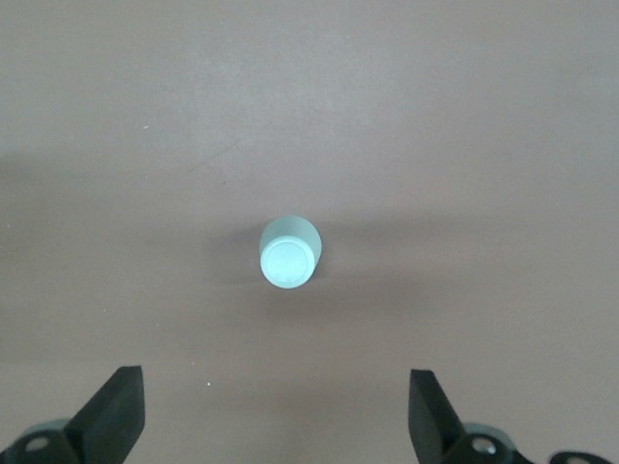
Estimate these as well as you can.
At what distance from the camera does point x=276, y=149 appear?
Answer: Approximately 529 mm.
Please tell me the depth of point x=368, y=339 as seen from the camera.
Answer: Close to 572 mm.
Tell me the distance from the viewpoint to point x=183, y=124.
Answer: I'd say 523 mm.
